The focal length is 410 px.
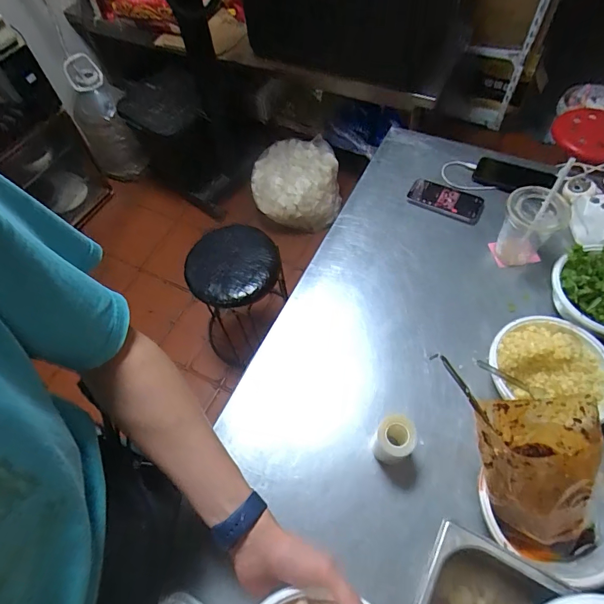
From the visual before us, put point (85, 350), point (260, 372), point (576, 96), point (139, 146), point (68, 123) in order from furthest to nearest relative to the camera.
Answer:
point (576, 96)
point (139, 146)
point (68, 123)
point (260, 372)
point (85, 350)

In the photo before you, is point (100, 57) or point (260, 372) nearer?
point (260, 372)

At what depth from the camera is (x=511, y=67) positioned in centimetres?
209.9

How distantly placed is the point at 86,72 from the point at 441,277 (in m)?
1.573

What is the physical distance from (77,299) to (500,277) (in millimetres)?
699

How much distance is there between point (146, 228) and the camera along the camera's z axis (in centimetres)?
203.1

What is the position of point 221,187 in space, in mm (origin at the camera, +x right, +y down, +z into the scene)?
(-370, -527, 1862)

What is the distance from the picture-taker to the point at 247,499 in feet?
1.338

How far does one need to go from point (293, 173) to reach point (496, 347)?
124.5 cm

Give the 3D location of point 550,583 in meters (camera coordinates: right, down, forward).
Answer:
(0.271, 0.307, 0.442)

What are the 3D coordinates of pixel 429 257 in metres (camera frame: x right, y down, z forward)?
(0.242, -0.084, 0.772)

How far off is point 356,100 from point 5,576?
5.397 feet

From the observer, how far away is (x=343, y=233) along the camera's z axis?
82.2 cm

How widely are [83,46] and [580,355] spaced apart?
1947 millimetres

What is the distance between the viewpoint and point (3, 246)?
277mm

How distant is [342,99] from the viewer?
1.583 meters

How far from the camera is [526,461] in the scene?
16.75 inches

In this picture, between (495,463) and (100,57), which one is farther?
(100,57)

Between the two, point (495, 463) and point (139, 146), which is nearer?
point (495, 463)

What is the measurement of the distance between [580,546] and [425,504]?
0.620 ft

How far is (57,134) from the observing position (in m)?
1.484

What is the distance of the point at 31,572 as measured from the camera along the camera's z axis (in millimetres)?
297

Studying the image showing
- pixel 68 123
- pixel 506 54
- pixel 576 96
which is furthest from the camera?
pixel 576 96
